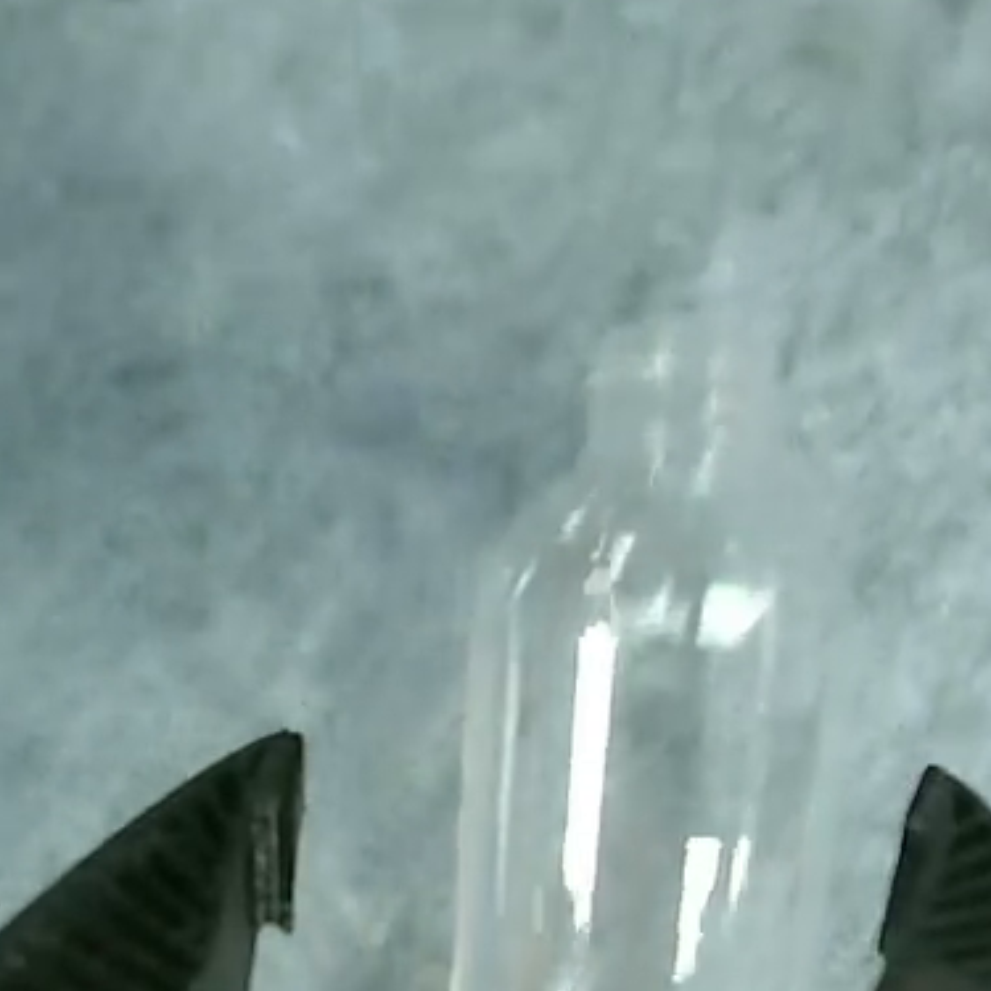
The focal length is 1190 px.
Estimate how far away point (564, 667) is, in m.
0.154
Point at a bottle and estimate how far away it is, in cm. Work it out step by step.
Position in the image: (648, 791)
Endpoints: (466, 733), (817, 750)
Size in pixels = √((817 - 466)² + (750 - 733)²) = 351 px
Actual size ≈ 4.7 cm
Distance from the camera = focal length · actual size / size in pixels = 1190 · 4.7 / 351 = 15.9 cm
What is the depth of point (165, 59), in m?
0.135
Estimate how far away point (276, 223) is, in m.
0.140
